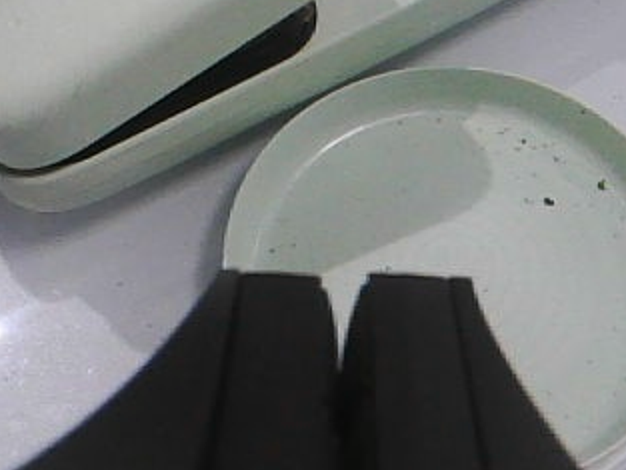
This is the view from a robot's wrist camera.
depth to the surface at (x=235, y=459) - 8 centimetres
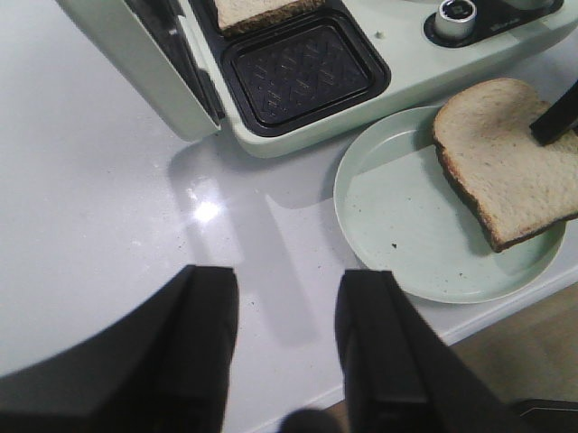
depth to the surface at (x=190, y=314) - 9 centimetres
